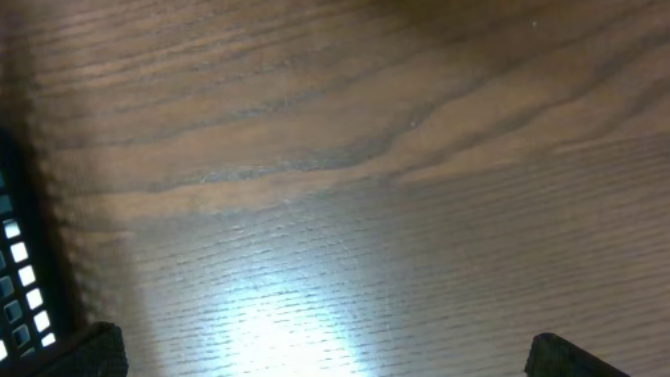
In this picture, how far from the camera is the surface at (664, 231) (inches)? Answer in JSON. -> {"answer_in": 8.3}
4 inches — is the surface at (29, 110) closer than that to the camera? Answer in JSON. -> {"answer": false}
What is the distance between the surface at (664, 231) and the surface at (148, 78), measured point to point (inches)? Answer in JSON. -> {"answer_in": 10.4}
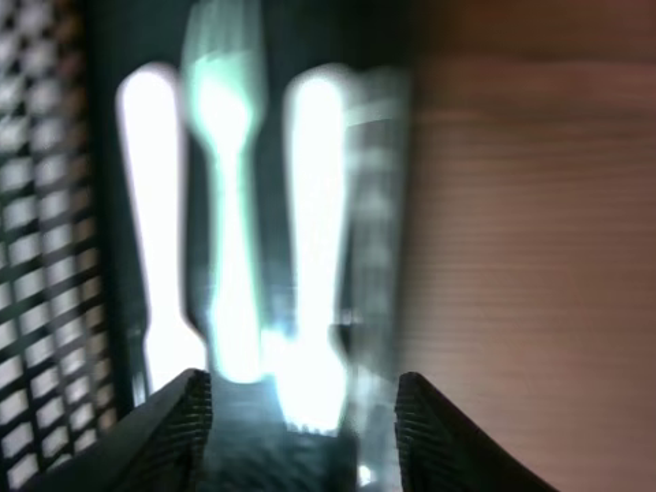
In this picture, how far from the camera is the surface at (335, 167) (inches)? Answer in JSON. -> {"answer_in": 6.6}
4 inches — is the surface at (84, 336) closer than that to the camera? Answer in JSON. -> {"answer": false}
What is the distance between the surface at (636, 265) and the surface at (335, 167), measured point to point (inches)? Answer in JSON. -> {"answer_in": 5.1}
